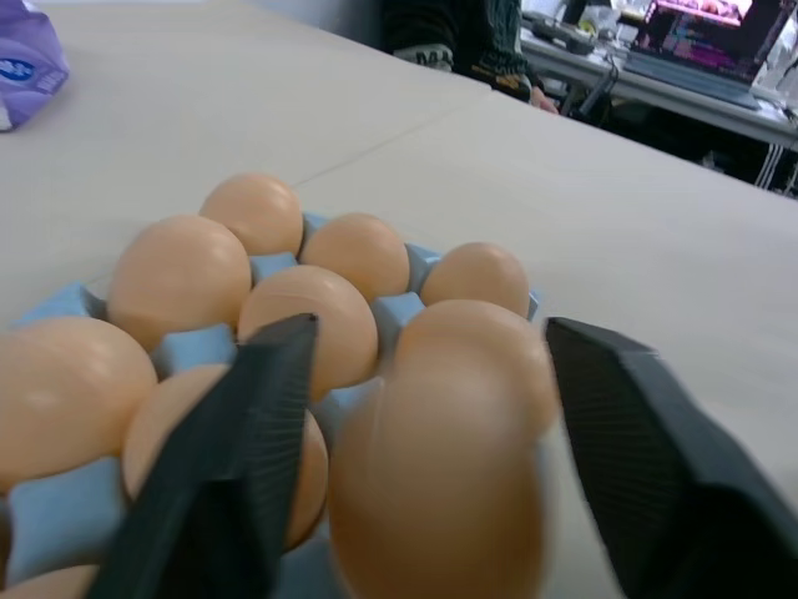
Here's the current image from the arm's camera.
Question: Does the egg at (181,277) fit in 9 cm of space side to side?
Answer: yes

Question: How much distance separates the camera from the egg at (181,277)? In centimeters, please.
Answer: Close to 15.1 cm.

